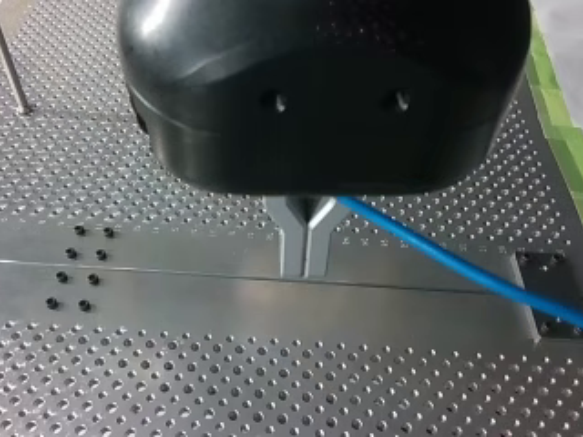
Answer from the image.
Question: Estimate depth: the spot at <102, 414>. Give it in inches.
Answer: 17.3 in

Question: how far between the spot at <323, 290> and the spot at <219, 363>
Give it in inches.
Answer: 4.9 in

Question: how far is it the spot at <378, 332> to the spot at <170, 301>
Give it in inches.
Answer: 7.7 in

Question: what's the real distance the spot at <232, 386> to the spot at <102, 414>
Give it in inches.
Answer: 4.2 in

